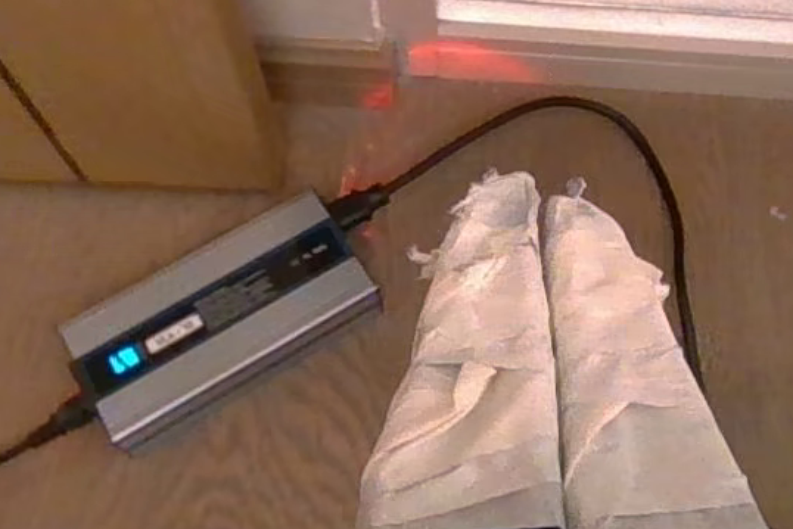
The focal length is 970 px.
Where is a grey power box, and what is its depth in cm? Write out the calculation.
Pixel: (270, 288)
Endpoints: (85, 393), (348, 248)
Span in pixels = √((348 − 85)² + (393 − 248)²) = 300 px
Real span ≈ 21.4 cm
Depth = focal length × real span / span in pixels = 970 × 21.4 / 300 = 69.2 cm
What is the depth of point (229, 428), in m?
0.724
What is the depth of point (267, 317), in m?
0.704
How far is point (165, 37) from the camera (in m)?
0.591
